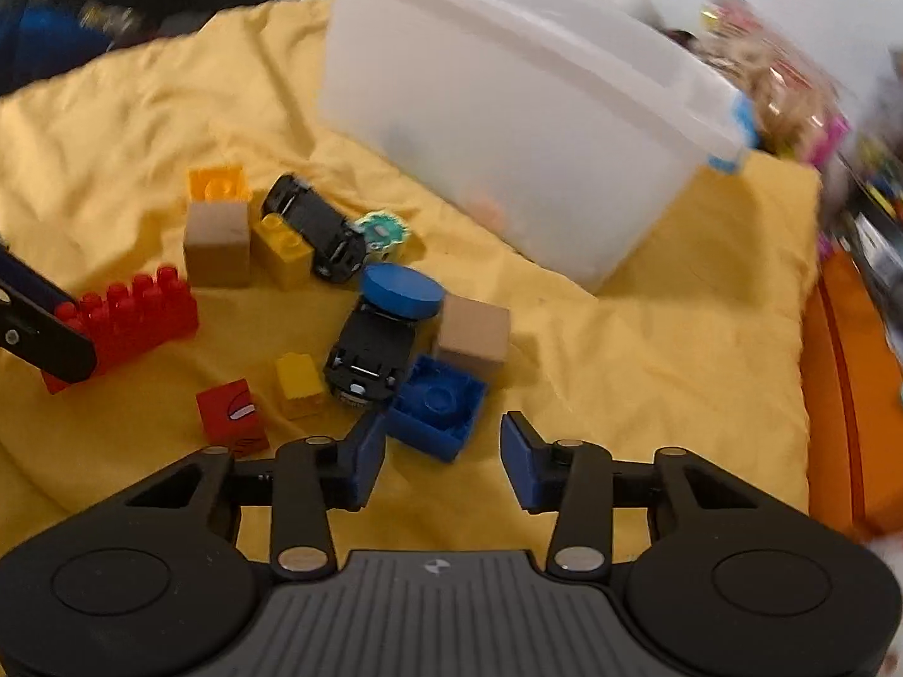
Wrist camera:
**Question:** From where the camera stands, is the small yellow brick at x=300, y=383 or the white translucent bin at x=514, y=152 closer? Tell me briefly.
**Answer:** The small yellow brick is closer to the camera.

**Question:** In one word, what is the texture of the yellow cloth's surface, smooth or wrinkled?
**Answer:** Wrinkled

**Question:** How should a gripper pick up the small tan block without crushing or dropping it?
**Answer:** Close the fingers gently on two opposite flat sides and lift it straight up.

**Question:** how wide would u say the blue hollow brick at x=438, y=412 is
Measure in inches. Tell me briefly.
**Answer:** Somewhere near 1.2 inches.

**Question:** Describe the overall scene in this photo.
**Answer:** A black gripper with two open fingers reaches toward small toys and blocks scattered on a wrinkled yellow cloth. A large whitish plastic bin stands behind them. The background on the right is blurry and cluttered, with something orange beside the cloth.

